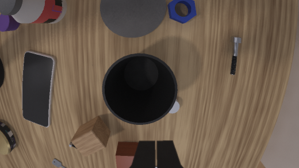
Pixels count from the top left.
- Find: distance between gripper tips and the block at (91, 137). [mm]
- About 202 mm.
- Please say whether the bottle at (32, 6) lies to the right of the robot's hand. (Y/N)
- N.
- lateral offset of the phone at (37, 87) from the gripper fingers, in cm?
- Left: 22.0 cm.
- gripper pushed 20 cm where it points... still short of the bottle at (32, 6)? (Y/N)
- N.
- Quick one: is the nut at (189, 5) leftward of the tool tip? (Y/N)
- N.
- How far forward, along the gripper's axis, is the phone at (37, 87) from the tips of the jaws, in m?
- About 0.183 m.
